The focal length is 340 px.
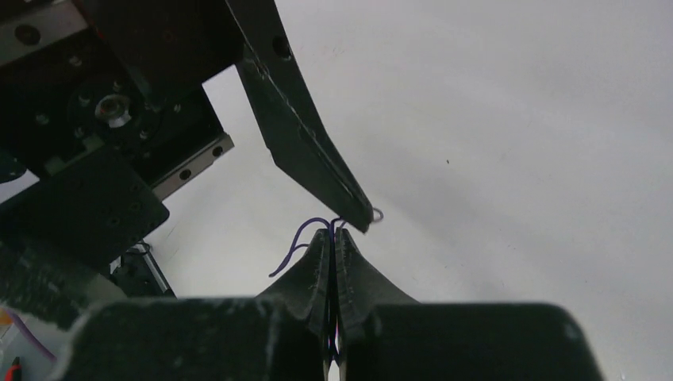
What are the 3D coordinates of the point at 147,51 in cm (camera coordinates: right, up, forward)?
(-7.4, 5.5, 13.2)

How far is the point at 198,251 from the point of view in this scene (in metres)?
0.55

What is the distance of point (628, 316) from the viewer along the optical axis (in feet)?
0.97

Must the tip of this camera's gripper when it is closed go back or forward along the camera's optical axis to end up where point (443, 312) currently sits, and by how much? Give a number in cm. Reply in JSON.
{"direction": "back", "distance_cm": 11.8}

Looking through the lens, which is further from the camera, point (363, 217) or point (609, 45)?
point (609, 45)

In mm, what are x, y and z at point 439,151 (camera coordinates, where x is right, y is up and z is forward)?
(128, 52, 422)

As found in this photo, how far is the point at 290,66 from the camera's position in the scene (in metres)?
0.14

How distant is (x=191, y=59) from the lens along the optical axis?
5.71 inches

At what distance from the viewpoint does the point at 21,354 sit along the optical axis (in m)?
0.70

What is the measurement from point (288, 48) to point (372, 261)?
31.7cm

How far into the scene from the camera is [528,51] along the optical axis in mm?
412

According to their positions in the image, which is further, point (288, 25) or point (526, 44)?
point (288, 25)

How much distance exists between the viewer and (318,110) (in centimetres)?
53.1

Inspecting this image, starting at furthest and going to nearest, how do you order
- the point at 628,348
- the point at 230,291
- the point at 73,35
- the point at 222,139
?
the point at 230,291
the point at 628,348
the point at 222,139
the point at 73,35

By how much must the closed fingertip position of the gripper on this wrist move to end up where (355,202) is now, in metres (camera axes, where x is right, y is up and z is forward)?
(0.010, 0.014, 0.002)

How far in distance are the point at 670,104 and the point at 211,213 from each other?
59.8cm

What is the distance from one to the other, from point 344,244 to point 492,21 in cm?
45.8

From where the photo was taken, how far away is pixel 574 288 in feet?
1.04

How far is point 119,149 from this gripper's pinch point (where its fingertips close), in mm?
103

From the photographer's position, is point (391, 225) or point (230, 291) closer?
point (391, 225)

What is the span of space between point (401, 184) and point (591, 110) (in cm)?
21.7

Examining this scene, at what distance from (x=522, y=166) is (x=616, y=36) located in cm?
17.7

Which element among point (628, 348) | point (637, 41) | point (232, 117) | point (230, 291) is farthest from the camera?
point (232, 117)

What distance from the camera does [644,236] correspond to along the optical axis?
0.31 metres

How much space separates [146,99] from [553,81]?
0.42 metres

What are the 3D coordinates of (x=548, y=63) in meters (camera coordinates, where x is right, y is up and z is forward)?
(0.250, 0.152, 0.396)

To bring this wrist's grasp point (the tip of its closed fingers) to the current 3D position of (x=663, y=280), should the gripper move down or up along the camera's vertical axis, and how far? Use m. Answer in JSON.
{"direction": "down", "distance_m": 0.058}
